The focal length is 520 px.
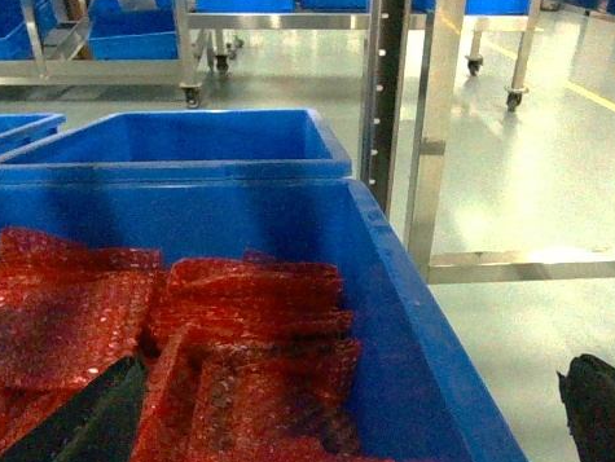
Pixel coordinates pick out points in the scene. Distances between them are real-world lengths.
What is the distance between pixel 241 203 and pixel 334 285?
0.418 feet

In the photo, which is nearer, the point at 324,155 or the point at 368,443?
the point at 368,443

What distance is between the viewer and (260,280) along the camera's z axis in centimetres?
39.6

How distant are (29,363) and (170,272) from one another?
113mm

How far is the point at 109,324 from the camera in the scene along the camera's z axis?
0.357m

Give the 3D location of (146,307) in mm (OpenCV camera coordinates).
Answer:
(-118, 57, 381)

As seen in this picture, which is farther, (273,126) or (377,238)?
(273,126)

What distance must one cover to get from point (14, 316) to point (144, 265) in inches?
4.02

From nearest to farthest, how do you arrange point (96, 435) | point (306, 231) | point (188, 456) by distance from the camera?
point (96, 435), point (188, 456), point (306, 231)

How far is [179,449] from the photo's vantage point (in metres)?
0.279

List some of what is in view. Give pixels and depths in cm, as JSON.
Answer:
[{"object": "red bubble wrap", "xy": [232, 360], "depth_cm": 36.4}, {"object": "bin wall", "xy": [425, 373], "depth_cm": 20.8}]

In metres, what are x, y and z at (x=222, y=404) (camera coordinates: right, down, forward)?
(-0.054, 0.109, 0.322)

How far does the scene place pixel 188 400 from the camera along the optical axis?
0.315m

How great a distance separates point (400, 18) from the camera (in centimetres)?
67.9

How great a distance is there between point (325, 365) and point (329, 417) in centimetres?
3.8

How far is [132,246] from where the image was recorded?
480 mm

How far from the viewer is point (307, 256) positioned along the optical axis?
493 mm

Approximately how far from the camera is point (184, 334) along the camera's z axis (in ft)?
1.133
